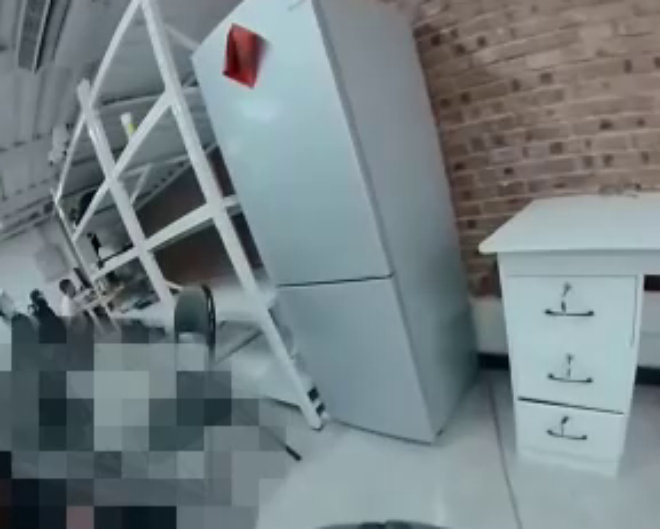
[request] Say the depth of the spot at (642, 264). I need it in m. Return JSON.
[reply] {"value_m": 0.539}
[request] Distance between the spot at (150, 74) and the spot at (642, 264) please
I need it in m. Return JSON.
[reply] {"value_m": 2.172}
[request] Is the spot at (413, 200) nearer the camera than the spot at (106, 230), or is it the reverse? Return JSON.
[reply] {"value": "spot at (413, 200)"}
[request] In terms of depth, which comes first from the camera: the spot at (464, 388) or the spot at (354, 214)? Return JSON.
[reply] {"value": "spot at (354, 214)"}
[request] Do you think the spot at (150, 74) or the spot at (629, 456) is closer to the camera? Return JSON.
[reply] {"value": "spot at (629, 456)"}
